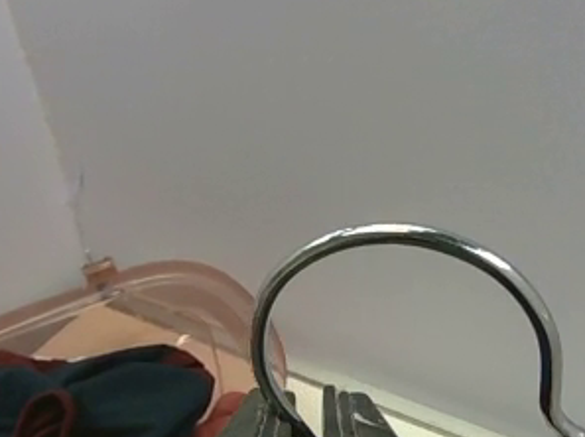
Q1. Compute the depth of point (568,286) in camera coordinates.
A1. Point (568,286) sits about 65.3 cm away.

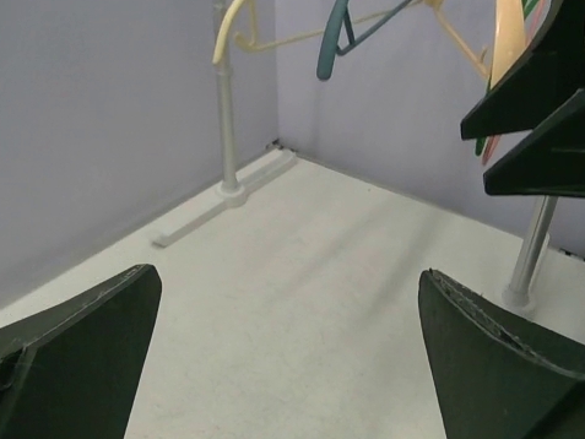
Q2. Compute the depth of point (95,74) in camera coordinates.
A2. Point (95,74) sits about 72.7 cm away.

